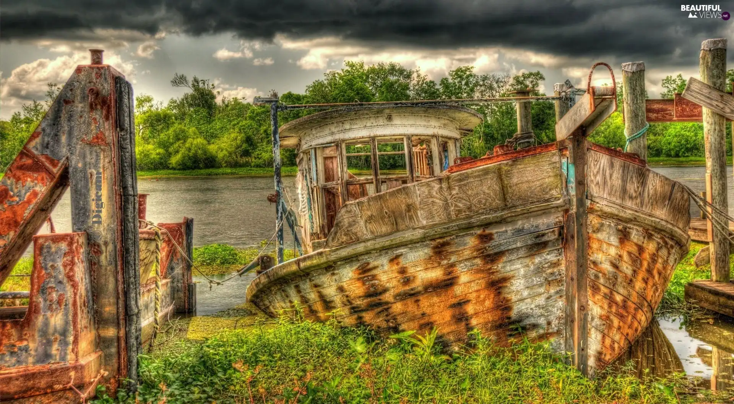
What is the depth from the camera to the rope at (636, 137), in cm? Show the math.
Edges: (649, 124), (623, 150)
True size across the line of sight: about 40.4 cm
Size in the image = sqrt((649 - 623)^2 + (150 - 124)^2) = 37 px
Focal length: about 550 px
Distance from the camera = focal length * true size / size in the image = 550 * 40.4 / 37 = 600.5 cm
